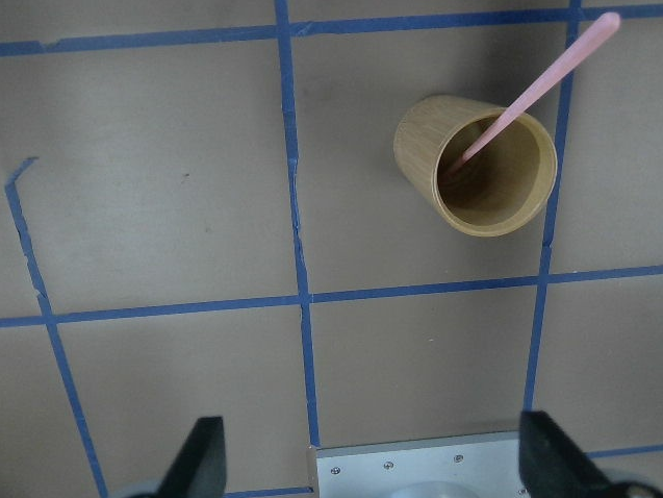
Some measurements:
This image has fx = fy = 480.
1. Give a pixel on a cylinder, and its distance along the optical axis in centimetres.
x=477, y=167, 40.7 cm
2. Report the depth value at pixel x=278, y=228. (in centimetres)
44.3 cm.
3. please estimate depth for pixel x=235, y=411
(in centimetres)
51.8 cm.
